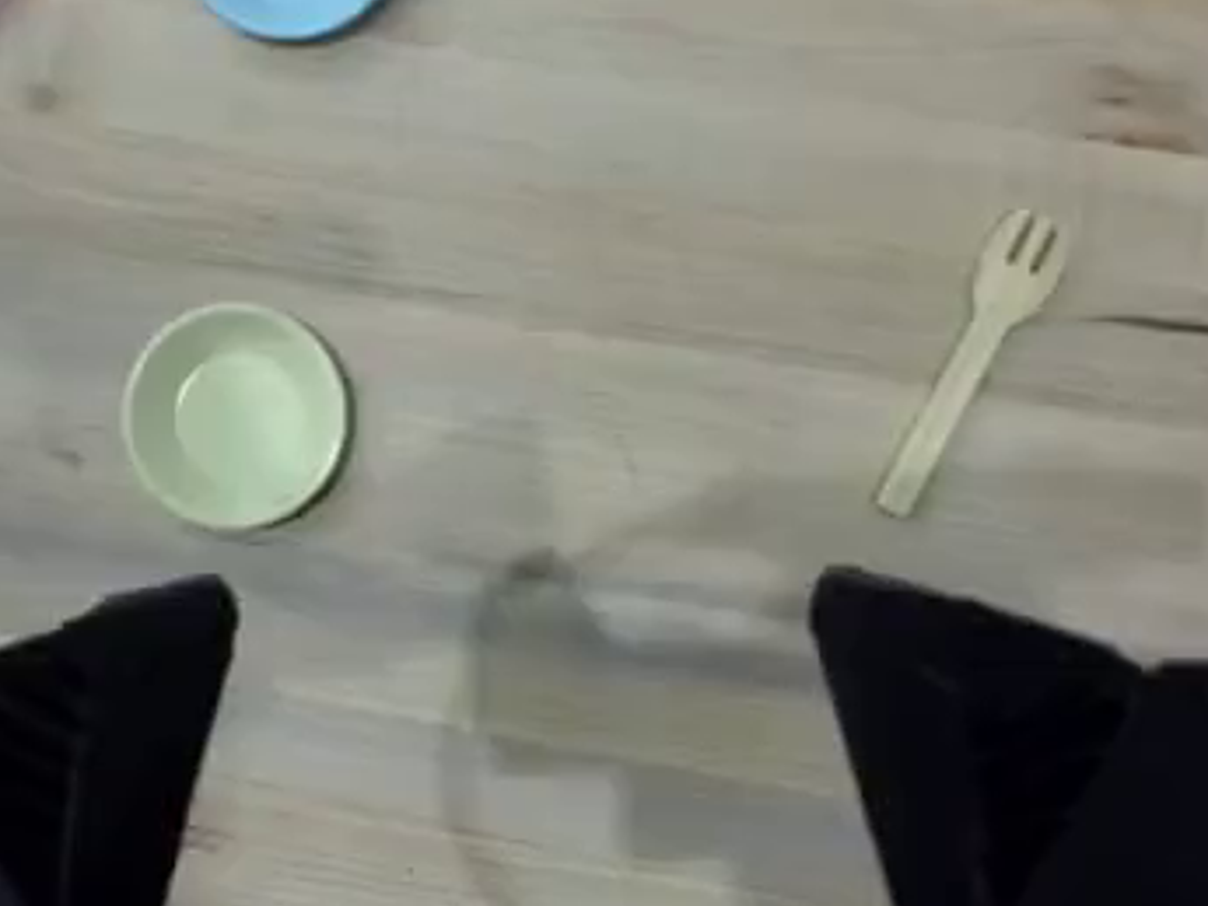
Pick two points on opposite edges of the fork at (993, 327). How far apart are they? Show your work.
Actual size ≈ 11.1 cm
Edge pixels: (909, 516), (1043, 215)
Size in pixels = √((1043 - 909)² + (516 - 215)²) = 329 px
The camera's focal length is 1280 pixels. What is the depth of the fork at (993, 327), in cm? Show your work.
Depth = focal length · actual size / size in pixels = 1280 · 11.1 / 329 = 43.2 cm
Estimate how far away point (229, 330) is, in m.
0.45
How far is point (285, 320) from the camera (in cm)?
44.4
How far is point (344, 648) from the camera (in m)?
0.45
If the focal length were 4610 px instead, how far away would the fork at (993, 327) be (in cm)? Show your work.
Depth = focal length · actual size / size in pixels = 4610 · 11.1 / 329 = 155.5 cm
